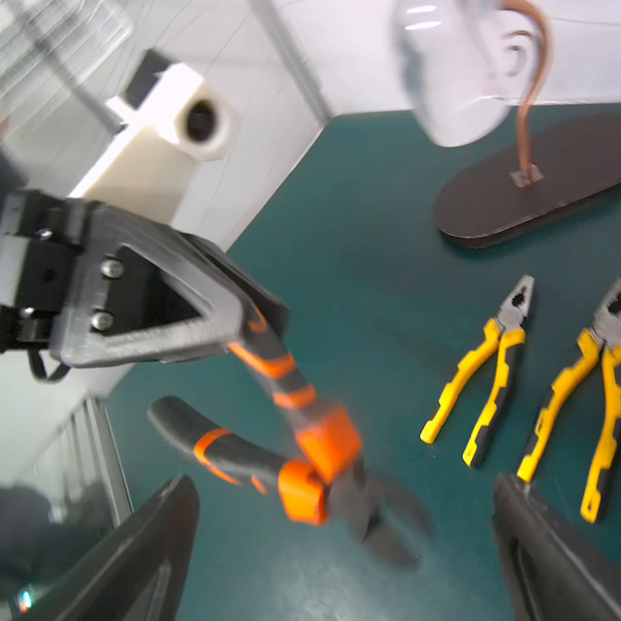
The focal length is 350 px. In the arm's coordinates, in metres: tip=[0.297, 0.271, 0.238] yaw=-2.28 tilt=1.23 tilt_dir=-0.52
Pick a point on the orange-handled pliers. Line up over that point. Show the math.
Orange-handled pliers: at (312, 446)
Spot straight below the gripper: (486, 584)
Error right in the picture ≈ -0.016 m
Error up in the picture ≈ 0.022 m
Picture right, in the arm's axes = (cos(yaw), sin(yaw)) = (cos(-2.28), sin(-2.28)) = (-0.651, -0.759)
Picture up, in the arm's axes = (-sin(yaw), cos(yaw)) = (0.759, -0.651)
Move = error right × picture right + error up × picture up = -0.016 × (-0.651, -0.759) + 0.022 × (0.759, -0.651) = (0.027, -0.002) m
Goal = tip + move = (0.297, 0.271) + (0.027, -0.002) = (0.324, 0.269) m
Length of the move = √(0.027² + (-0.002)²) = 0.027 m
Lined up before moving (within 0.02 m)? 0.027 ≥ 0.02, so no
